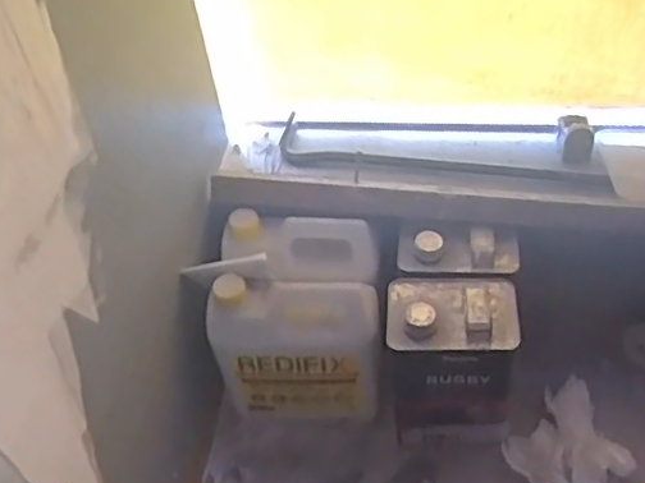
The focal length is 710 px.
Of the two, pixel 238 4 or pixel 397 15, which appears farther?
pixel 238 4

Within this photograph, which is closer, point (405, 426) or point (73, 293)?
point (73, 293)

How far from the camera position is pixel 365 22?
3.201 feet

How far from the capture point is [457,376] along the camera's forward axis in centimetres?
83.9

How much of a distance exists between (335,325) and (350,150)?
25.8 centimetres

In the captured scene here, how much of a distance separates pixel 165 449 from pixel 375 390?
0.849 ft

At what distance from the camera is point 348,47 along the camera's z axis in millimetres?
1033

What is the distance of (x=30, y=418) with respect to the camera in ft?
1.946

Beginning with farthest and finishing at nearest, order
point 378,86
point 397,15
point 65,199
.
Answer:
point 378,86
point 397,15
point 65,199

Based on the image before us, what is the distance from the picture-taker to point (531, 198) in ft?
2.793

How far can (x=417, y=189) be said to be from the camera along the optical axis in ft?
2.917

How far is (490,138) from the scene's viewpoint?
3.183ft

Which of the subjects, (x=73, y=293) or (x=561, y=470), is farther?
(x=561, y=470)

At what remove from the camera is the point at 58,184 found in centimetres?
60.8

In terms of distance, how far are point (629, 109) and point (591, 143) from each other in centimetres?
7.6

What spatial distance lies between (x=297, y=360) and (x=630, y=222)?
1.448 ft

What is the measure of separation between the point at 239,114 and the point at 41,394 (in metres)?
0.742

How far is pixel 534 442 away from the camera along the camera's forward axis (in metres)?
0.925

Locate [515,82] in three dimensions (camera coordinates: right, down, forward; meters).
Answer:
(0.266, -0.220, 0.959)

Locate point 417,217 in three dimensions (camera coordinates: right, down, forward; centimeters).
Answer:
(12.4, -3.1, 91.6)

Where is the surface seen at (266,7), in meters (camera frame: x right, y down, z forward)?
(-0.081, -0.346, 1.057)

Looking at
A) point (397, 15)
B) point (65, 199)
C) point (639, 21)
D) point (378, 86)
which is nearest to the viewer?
point (65, 199)

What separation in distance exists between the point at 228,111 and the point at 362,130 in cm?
35.7
